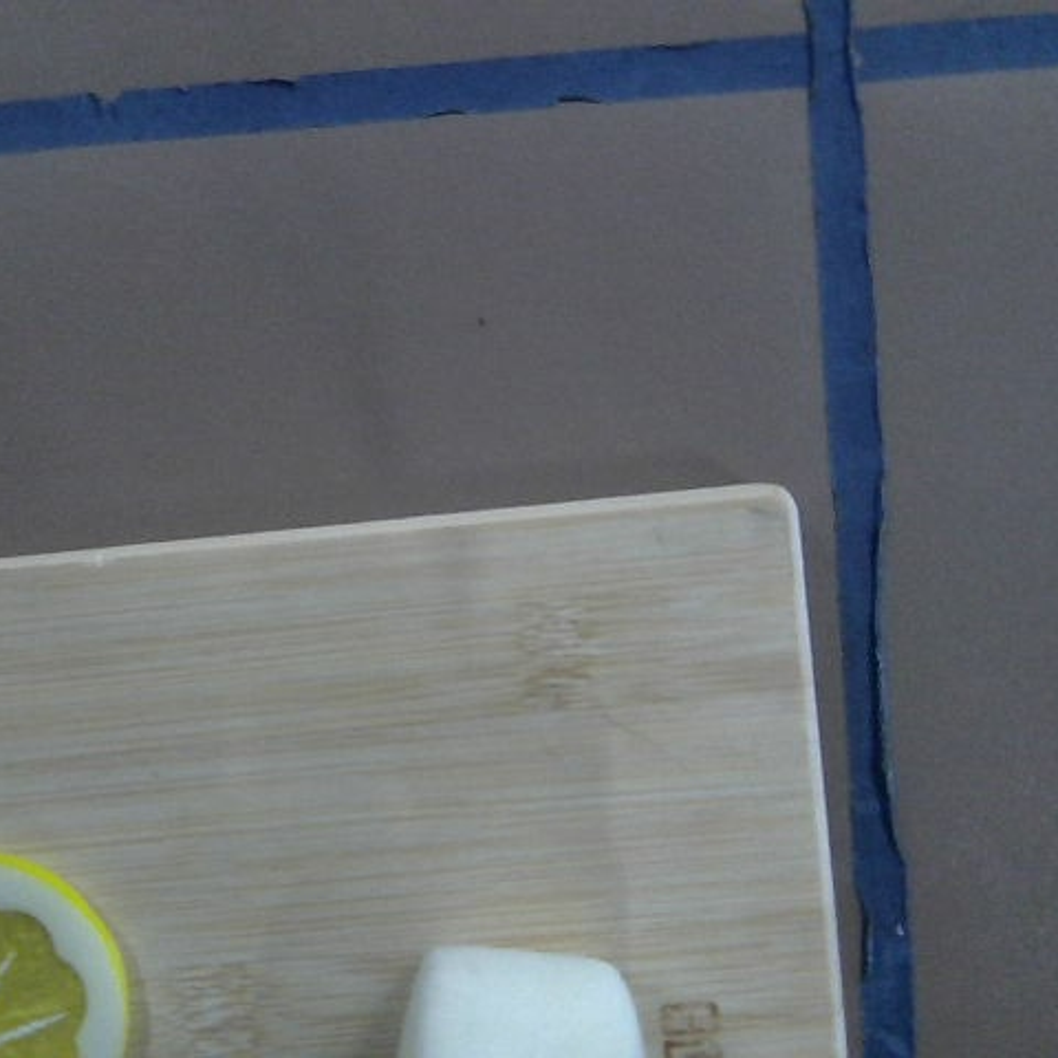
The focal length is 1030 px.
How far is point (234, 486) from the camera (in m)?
0.18
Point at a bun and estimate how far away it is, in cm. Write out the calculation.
Position in the image: (514, 1008)
Endpoints: (408, 1001), (633, 1001)
Apparent span = 633 - 408 = 225 px
Physical span ≈ 3.3 cm
Distance from the camera = focal length * physical span / apparent span = 1030 * 3.3 / 225 = 15.1 cm
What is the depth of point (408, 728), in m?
0.17
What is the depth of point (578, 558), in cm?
16.8
